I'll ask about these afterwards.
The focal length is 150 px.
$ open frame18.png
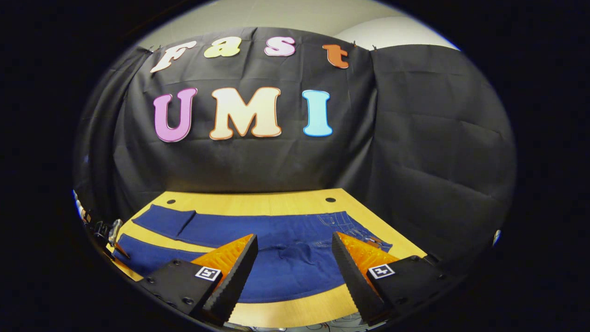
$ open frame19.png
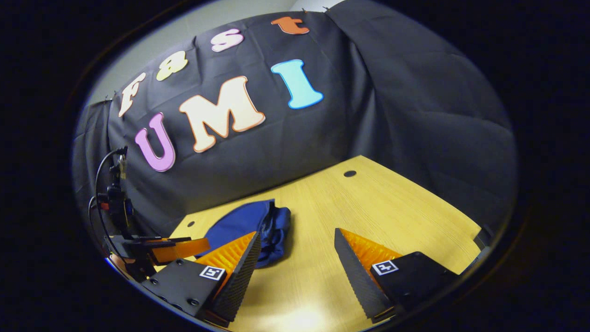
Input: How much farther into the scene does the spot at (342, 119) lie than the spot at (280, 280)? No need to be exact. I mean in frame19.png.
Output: 44 cm
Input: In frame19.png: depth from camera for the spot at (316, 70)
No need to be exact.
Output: 60 cm
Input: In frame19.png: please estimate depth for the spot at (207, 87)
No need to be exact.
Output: 54 cm
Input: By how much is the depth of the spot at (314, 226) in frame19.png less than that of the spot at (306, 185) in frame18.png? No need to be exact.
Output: 48 cm
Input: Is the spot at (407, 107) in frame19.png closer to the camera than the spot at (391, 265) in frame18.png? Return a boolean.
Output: False
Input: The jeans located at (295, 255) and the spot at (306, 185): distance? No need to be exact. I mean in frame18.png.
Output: 56 cm
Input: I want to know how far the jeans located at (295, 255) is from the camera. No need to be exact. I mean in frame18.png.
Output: 34 cm
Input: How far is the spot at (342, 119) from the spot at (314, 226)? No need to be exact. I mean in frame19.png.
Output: 57 cm
